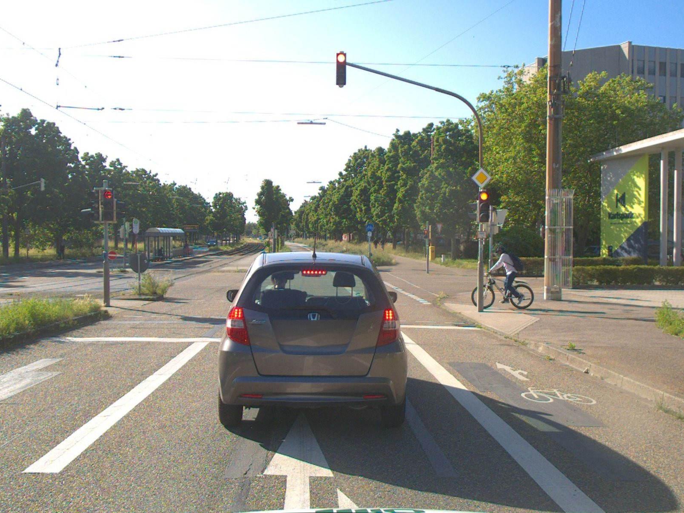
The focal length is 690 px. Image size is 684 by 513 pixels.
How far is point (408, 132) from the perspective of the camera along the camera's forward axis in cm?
7869

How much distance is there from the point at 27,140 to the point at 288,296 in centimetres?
6972

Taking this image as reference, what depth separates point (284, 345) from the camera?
560cm

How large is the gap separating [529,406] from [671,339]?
21.3 ft

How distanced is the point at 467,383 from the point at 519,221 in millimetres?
56510

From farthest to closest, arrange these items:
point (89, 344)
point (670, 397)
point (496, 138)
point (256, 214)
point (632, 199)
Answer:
point (256, 214)
point (496, 138)
point (632, 199)
point (89, 344)
point (670, 397)

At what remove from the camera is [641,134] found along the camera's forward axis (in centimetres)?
5517

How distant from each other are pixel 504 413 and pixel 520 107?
52279 mm

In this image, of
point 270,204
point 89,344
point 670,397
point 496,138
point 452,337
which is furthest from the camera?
point 496,138

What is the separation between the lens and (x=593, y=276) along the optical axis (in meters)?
31.8

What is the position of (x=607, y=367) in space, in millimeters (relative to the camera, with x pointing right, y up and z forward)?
(3515, -1398, 9192)

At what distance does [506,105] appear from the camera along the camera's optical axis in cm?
5577

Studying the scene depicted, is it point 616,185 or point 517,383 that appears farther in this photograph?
point 616,185

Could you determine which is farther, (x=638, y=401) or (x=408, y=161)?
(x=408, y=161)

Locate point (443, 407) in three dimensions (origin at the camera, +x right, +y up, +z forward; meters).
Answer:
(1.04, -1.49, 7.15)

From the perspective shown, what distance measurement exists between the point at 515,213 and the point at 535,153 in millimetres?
4961

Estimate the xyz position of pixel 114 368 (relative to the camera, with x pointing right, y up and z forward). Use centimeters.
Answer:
(-302, -141, 913)

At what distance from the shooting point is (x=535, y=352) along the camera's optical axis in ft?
37.4

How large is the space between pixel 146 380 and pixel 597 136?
50234 mm

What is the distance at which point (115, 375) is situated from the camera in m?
8.60

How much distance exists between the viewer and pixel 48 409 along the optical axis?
22.0 ft

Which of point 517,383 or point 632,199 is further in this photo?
point 632,199

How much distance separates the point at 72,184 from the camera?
75.8m
